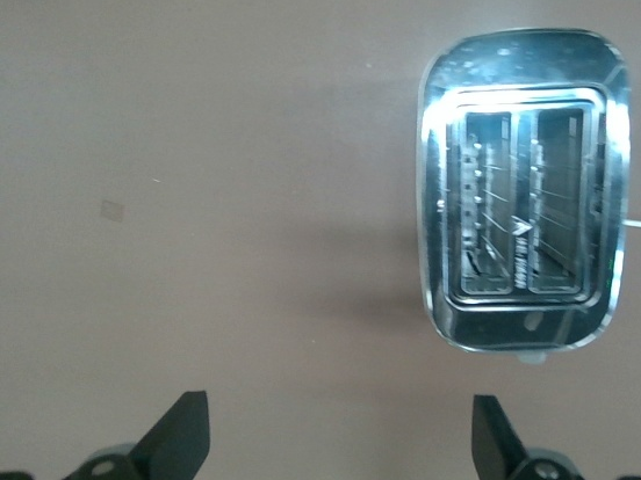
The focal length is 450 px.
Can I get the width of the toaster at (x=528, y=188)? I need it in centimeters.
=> 15.8 centimeters
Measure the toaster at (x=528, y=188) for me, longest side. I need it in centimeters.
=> 25.0 centimeters
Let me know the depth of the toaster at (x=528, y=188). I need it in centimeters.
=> 34.1 centimeters
